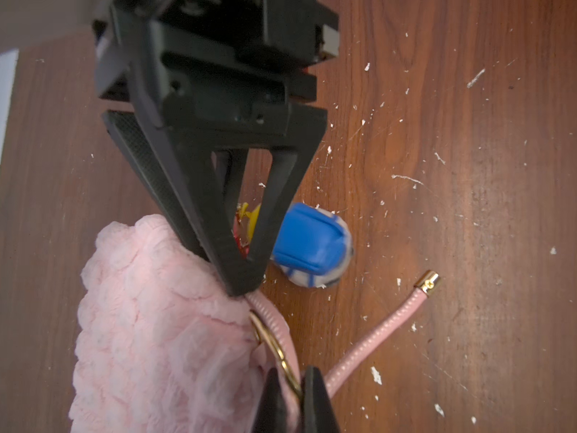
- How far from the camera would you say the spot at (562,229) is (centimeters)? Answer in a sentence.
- The range from the camera to the spot at (562,229) is 16.5 centimeters.
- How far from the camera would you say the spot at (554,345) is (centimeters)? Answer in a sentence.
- The range from the camera to the spot at (554,345) is 15.8 centimeters.
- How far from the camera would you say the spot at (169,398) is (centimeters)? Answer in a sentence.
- The range from the camera to the spot at (169,398) is 10.2 centimeters.
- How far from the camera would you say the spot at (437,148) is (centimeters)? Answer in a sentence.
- The range from the camera to the spot at (437,148) is 19.5 centimeters.
